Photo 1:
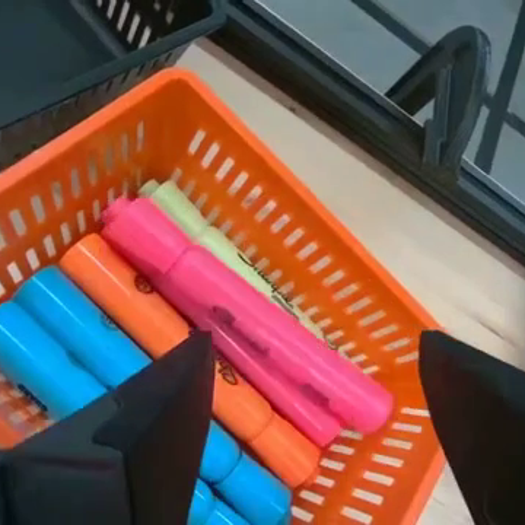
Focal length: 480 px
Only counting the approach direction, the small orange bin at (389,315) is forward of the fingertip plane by 0.06 m.
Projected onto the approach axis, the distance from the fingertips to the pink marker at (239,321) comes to 0.05 m.
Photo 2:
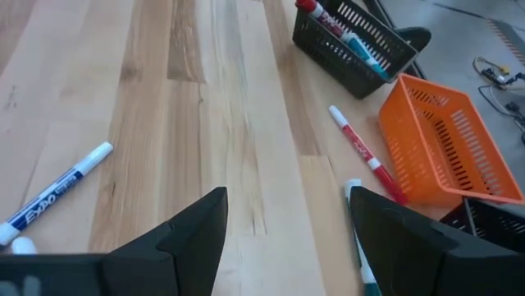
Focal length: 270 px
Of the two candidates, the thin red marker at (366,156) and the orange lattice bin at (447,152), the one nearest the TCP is the thin red marker.
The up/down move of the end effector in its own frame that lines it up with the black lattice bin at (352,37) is 0.07 m up.
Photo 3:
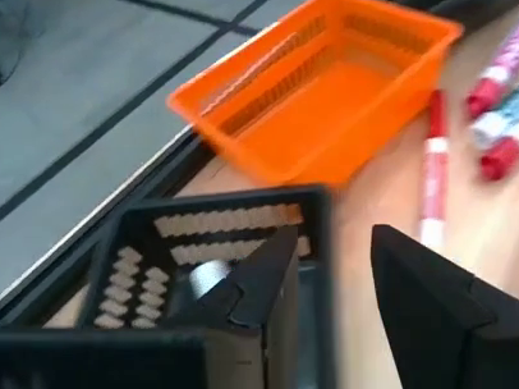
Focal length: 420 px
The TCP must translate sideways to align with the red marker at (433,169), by 0.07 m right.
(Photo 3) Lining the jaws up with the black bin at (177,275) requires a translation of 0.08 m left and 0.08 m down.
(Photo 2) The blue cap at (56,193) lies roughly 0.17 m from the fingertips.
